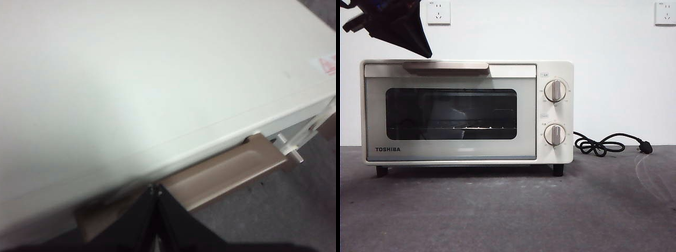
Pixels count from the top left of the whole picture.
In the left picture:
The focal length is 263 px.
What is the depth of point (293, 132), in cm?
24.1
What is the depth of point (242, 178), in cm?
16.2
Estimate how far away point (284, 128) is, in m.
0.208
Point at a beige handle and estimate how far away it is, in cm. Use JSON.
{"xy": [221, 175], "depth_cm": 16.2}
